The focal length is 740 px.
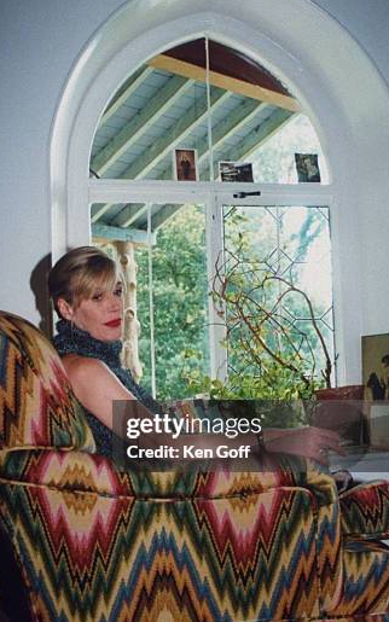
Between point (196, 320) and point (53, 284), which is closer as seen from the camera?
point (53, 284)

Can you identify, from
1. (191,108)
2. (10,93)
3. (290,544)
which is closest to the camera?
(290,544)

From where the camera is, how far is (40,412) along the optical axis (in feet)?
4.16

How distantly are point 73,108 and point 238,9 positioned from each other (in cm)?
92

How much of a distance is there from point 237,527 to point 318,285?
2.20 meters

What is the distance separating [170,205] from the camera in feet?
10.9

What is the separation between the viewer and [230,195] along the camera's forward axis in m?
3.36

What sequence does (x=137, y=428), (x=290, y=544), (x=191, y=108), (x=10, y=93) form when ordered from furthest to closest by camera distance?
(x=191, y=108) → (x=10, y=93) → (x=137, y=428) → (x=290, y=544)

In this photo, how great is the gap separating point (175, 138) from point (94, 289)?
150 cm

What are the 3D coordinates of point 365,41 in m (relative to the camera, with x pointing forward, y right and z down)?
(3.13, 0.72, -1.13)

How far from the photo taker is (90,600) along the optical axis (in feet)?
4.27

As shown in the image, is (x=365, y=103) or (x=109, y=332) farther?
(x=365, y=103)

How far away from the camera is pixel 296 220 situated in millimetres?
3440

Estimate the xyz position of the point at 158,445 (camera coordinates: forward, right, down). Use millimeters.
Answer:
(1668, -80, 301)

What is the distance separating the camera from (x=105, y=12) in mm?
2924

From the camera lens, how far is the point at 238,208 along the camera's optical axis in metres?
3.38

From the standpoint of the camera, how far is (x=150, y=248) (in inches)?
130

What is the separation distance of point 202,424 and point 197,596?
0.84 meters

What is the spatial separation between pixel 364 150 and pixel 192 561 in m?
2.50

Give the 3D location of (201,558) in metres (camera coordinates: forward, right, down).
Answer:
(1.34, 0.01, 0.45)

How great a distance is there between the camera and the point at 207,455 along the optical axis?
1.61 m

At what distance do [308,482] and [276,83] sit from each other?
2533 mm

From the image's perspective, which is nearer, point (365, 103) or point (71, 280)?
point (71, 280)
